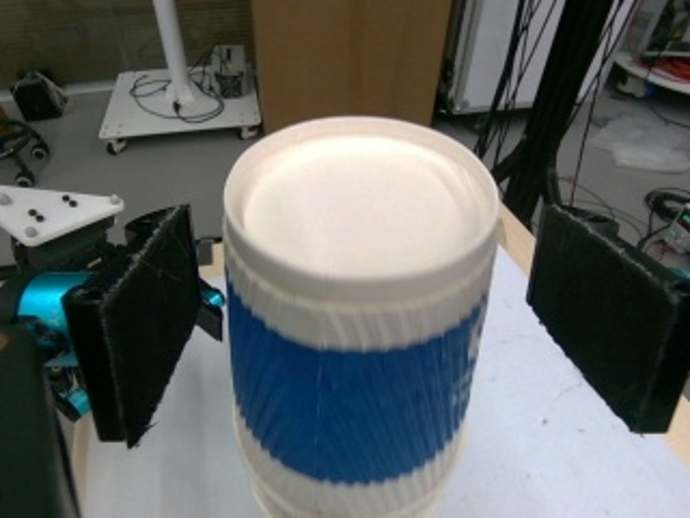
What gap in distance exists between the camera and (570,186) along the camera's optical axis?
6.290ft

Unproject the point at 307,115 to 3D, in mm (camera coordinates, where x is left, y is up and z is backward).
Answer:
(158, 591, -1924)

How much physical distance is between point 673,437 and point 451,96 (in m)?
1.943

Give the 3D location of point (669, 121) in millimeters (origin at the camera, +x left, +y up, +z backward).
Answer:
(-1585, 671, -2337)

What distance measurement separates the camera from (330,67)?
180.9cm

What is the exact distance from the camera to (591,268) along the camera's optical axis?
88mm

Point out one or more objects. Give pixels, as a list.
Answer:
- top blue-banded white paper cup [361, 357]

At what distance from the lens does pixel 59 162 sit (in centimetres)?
188.8

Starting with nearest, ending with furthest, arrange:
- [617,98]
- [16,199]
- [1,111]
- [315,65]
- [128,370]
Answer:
[128,370] → [16,199] → [315,65] → [1,111] → [617,98]

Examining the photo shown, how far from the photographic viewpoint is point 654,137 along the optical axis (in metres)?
2.225

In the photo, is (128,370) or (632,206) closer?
(128,370)

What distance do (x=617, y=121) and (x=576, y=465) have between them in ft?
7.777

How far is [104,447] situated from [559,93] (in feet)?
4.174

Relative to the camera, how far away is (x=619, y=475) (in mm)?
415

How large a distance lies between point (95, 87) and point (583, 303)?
9.073 ft

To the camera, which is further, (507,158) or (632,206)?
(632,206)

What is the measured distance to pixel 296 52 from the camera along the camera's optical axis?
1744mm

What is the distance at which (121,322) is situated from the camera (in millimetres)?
73
